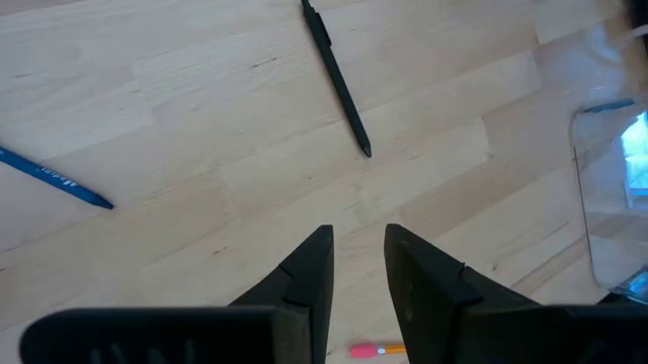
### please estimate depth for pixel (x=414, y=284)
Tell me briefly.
Along the camera's viewing axis, pixel (x=414, y=284) is 0.074 meters out.

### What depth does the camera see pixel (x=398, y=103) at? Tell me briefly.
The distance from the camera to pixel (x=398, y=103) is 0.312 meters.

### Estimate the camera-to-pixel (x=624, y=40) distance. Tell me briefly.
Pixel (x=624, y=40) is at a depth of 0.429 meters.

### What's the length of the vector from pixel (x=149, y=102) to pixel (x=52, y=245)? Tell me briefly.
The segment joining pixel (x=149, y=102) and pixel (x=52, y=245) has a length of 0.118 meters.

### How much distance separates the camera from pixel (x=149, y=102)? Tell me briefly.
Pixel (x=149, y=102) has a depth from the camera of 0.240 meters.

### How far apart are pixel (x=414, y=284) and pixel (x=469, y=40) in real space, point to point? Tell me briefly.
From pixel (x=414, y=284) to pixel (x=469, y=40) it is 0.343 meters.

